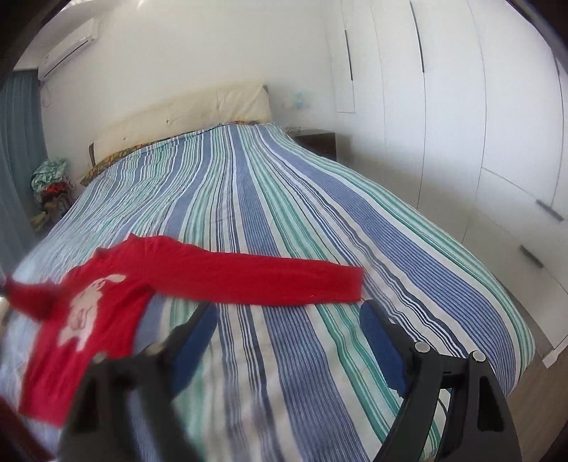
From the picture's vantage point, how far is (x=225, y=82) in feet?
4.578

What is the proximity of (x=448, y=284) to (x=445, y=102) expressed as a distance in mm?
942

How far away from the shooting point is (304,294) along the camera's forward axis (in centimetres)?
28.9

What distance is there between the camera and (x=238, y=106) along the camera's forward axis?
140.6 centimetres

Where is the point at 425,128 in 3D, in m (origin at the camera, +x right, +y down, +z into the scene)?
(0.705, -0.592, 0.830)

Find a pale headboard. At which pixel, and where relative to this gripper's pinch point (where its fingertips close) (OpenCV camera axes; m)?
[184,109], offset (-0.795, -1.082, 1.198)

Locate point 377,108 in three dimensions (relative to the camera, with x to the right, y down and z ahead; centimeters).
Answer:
(60.2, -90.0, 115.2)

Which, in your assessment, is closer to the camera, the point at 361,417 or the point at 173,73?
the point at 361,417

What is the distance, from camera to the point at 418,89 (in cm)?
75.0

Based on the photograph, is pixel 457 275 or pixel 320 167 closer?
pixel 457 275

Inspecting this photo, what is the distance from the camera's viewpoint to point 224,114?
141.1cm

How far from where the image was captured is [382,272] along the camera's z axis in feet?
0.958

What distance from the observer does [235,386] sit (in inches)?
7.52

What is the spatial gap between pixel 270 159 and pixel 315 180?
0.415 metres

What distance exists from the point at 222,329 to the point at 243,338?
0.032 m

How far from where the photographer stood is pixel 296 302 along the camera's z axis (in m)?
0.281

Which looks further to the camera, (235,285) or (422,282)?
(235,285)

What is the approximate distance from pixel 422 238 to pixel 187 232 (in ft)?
1.564
